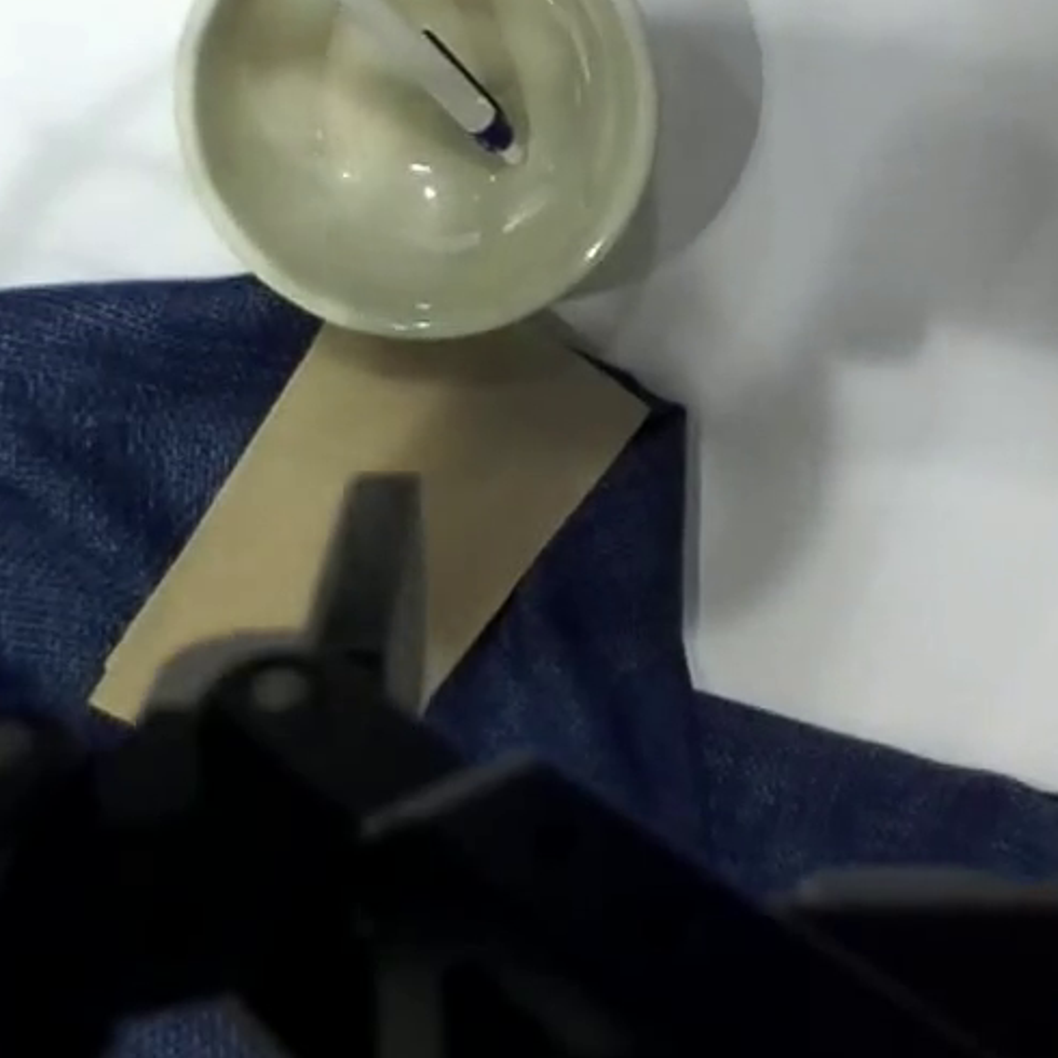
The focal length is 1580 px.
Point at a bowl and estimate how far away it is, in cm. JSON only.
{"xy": [413, 238], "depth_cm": 48.6}
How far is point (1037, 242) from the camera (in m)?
0.505
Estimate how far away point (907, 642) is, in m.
0.561
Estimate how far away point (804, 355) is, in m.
0.517
